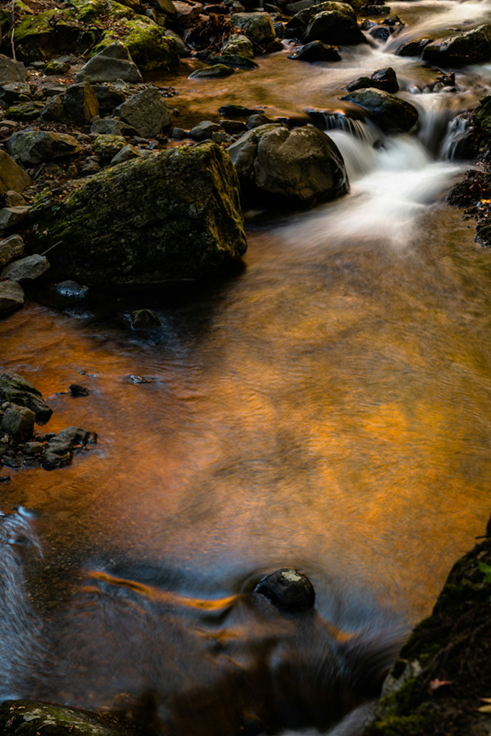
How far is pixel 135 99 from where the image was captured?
995cm

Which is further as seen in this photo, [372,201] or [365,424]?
[372,201]

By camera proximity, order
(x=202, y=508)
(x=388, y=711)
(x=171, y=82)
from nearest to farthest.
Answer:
(x=388, y=711)
(x=202, y=508)
(x=171, y=82)

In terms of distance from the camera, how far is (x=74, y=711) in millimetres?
3088

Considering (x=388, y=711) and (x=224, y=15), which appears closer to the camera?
(x=388, y=711)

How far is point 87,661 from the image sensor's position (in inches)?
136

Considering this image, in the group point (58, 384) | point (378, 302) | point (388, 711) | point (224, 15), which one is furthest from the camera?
point (224, 15)

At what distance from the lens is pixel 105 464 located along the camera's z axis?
4.78 meters

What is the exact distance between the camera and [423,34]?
15.2 metres

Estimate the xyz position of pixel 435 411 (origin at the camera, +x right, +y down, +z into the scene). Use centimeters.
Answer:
(160, 36, 518)

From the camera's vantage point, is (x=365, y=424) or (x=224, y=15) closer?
(x=365, y=424)

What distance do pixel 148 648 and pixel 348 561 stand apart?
1.32 meters

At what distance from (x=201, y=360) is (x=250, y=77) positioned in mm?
9380

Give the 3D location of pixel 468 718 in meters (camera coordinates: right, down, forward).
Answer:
(0.69, 1.08, 1.90)

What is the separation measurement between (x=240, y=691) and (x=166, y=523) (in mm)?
1270

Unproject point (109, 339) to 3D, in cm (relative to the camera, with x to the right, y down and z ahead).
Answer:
(-142, -30, 645)

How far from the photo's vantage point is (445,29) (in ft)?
50.8

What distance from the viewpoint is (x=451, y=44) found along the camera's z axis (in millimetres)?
13438

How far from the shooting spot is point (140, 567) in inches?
157

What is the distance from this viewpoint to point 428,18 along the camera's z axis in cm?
1652

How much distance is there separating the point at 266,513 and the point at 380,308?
325 cm

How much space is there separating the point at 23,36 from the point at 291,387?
10398 millimetres

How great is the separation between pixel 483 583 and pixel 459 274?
569 cm
